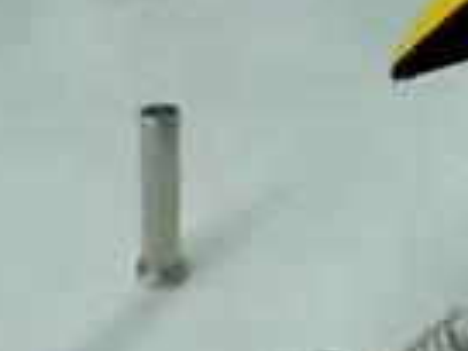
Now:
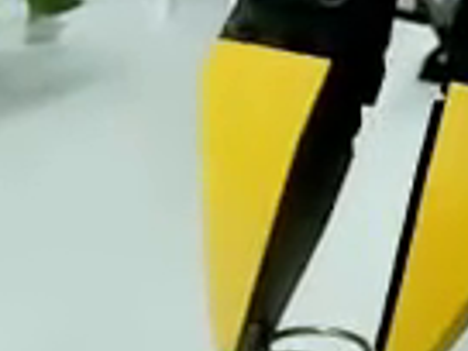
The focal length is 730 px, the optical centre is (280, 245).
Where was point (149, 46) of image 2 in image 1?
out of view
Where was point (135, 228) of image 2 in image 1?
[362, 72]
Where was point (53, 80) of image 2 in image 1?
out of view
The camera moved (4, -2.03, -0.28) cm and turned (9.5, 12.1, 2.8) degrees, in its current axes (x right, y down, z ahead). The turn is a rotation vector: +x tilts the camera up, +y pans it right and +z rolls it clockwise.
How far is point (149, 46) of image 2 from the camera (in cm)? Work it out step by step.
Same point in image 1: out of view, so can't triangulate
Depth by eye: about 93.4 cm
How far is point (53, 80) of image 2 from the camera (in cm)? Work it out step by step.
Same point in image 1: out of view, so can't triangulate
Depth by eye: about 70.4 cm
